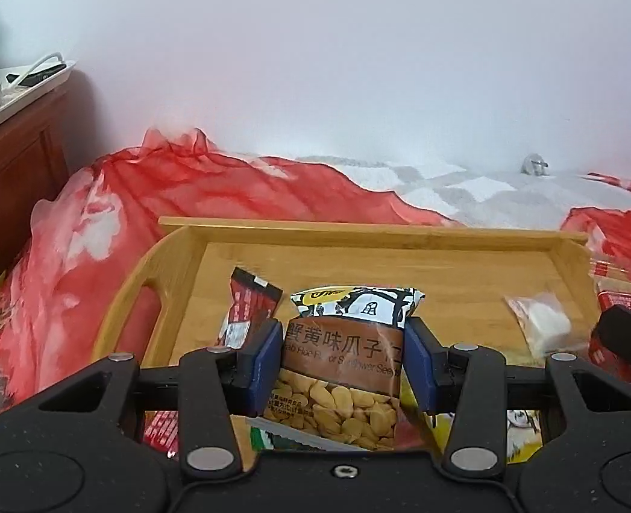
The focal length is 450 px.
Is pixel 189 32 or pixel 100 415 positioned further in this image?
pixel 189 32

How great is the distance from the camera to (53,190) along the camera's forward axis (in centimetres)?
48.4

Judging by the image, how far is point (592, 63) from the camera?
0.497m

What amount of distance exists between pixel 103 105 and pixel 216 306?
40.6 cm

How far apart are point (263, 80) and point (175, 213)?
0.725ft

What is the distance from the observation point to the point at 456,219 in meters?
0.438

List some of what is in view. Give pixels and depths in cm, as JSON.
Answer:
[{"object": "small white packet", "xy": [542, 318], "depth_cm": 28.2}, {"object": "brown sunflower-seed packet", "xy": [342, 381], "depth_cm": 13.6}, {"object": "bamboo tray", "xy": [371, 231], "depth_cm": 36.6}, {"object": "red stick packet", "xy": [248, 309], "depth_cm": 28.5}]

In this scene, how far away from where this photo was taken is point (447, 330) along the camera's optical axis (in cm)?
29.9

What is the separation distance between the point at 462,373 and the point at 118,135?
23.76 inches

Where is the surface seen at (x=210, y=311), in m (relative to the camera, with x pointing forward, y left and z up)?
(0.308, 0.073, -0.039)

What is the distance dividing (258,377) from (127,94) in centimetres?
55.3

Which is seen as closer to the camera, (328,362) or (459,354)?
(459,354)

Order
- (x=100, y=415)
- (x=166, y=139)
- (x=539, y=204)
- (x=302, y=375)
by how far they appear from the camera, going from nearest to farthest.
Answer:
(x=100, y=415)
(x=302, y=375)
(x=539, y=204)
(x=166, y=139)

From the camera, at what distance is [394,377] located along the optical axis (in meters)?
0.134

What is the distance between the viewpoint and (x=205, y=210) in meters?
0.435

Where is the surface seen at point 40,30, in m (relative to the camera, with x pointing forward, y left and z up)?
(0.479, 0.389, 0.300)

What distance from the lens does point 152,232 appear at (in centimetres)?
39.5

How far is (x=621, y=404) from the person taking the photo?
2.85 inches
